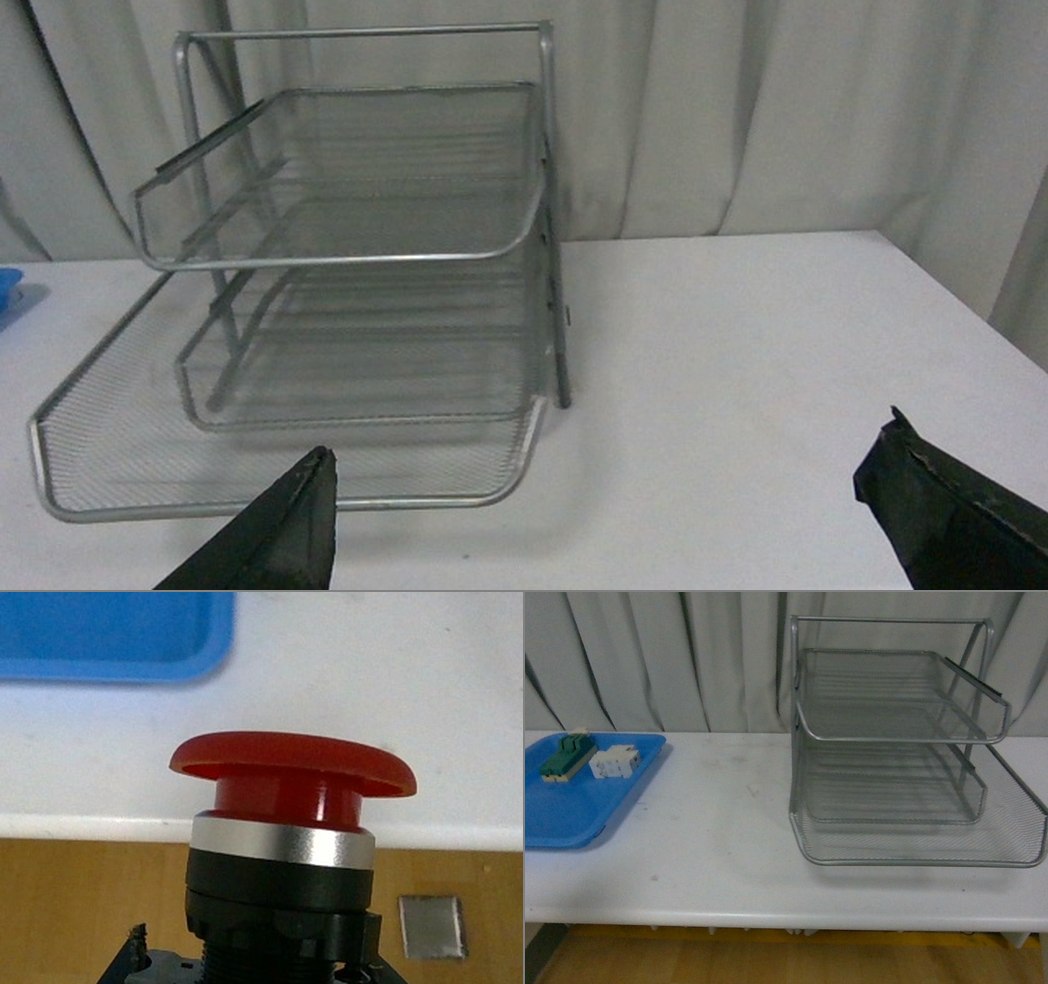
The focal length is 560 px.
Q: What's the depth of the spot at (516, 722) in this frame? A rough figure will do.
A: About 37 cm.
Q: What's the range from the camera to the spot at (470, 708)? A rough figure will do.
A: About 37 cm.
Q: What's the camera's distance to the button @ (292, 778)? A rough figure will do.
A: About 8 cm.
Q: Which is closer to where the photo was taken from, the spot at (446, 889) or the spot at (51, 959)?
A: The spot at (51, 959).
